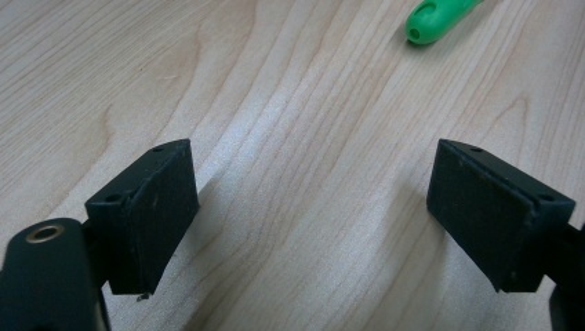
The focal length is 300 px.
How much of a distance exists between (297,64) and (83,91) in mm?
87

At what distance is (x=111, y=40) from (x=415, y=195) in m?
0.14

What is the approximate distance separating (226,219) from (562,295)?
0.08 meters

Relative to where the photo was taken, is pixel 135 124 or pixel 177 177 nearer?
pixel 177 177

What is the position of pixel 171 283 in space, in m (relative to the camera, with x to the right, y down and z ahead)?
(-0.036, 0.035, 0.089)

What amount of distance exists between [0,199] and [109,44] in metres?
0.07

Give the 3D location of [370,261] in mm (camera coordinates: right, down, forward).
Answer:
(24, 30, 93)

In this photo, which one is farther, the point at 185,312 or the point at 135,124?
the point at 135,124

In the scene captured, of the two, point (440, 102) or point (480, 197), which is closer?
point (480, 197)

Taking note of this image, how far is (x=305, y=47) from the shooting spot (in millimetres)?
129

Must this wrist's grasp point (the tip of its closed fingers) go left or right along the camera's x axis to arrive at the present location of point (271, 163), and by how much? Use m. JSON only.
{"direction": "left", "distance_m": 0.017}

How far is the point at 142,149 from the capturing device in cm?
10.8

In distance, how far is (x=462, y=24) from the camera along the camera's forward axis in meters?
0.14

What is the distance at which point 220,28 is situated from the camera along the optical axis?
0.438 feet

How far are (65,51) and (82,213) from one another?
0.08 m

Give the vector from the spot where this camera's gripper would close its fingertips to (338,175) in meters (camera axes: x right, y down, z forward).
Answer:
(0.006, 0.002, -0.007)

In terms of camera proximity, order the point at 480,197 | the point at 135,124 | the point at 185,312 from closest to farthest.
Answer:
the point at 480,197 → the point at 185,312 → the point at 135,124

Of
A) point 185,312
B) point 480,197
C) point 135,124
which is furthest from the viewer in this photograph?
point 135,124

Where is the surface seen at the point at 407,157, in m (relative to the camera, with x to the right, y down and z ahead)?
(0.041, -0.003, 0.108)

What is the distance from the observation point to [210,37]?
0.13 meters

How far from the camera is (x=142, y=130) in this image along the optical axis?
0.365 feet

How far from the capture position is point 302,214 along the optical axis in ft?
0.32

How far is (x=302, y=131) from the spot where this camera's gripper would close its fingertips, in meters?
0.02

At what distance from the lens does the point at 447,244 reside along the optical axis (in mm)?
95

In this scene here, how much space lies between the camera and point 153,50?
0.13 m

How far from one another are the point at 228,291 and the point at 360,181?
5.5 centimetres

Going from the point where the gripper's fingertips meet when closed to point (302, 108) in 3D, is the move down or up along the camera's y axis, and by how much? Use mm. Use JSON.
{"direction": "up", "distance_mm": 24}
